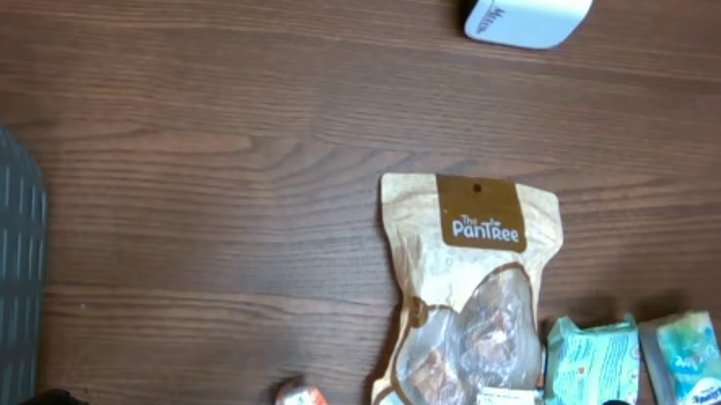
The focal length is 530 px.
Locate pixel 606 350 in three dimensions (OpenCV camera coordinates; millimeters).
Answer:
(190, 115, 410)

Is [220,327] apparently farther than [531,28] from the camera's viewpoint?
No

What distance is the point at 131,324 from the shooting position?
1.237 feet

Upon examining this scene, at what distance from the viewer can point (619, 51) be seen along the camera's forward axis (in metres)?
0.495

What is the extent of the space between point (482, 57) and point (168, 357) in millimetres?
354

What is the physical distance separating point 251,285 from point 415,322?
5.00 inches

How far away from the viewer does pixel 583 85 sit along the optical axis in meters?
0.482

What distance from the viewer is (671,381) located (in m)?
0.423

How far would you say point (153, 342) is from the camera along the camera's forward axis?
1.240 ft

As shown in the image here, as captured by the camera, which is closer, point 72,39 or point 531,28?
point 72,39

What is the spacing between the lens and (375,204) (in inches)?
16.82

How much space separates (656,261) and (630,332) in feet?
0.282

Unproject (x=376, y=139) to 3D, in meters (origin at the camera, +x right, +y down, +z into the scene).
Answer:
(0.013, -0.051, 0.437)

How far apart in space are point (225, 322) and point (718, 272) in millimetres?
430

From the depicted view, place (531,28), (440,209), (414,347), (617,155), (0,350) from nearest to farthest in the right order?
(0,350) < (414,347) < (440,209) < (531,28) < (617,155)

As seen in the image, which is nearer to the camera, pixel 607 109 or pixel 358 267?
pixel 358 267

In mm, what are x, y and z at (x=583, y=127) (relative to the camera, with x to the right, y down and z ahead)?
(195, -65, 475)

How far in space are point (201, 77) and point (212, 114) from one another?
1.25 inches

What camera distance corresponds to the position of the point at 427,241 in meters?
0.394

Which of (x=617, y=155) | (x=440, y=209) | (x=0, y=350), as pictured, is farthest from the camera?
(x=617, y=155)

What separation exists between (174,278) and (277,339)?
9.0 cm

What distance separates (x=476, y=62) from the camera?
0.466 meters

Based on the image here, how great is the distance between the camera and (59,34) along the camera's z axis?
40.3cm
